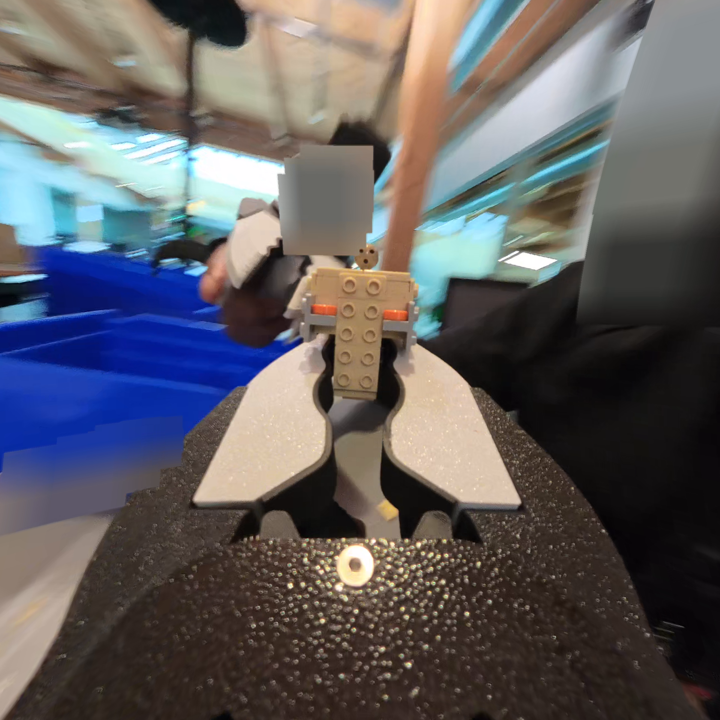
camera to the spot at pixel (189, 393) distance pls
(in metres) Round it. 0.21
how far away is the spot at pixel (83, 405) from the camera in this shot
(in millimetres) 211
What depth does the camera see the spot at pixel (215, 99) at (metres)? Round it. 4.57
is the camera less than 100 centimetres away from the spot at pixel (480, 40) no
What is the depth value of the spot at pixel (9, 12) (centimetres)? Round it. 348
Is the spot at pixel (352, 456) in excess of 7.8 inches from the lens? yes
